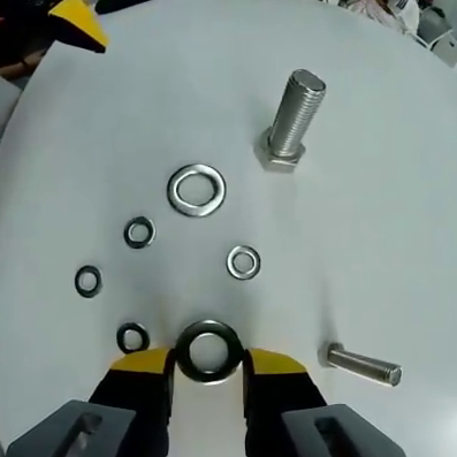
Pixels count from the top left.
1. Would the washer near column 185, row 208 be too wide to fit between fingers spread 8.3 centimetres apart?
nope
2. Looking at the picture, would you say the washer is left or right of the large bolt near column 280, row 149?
left
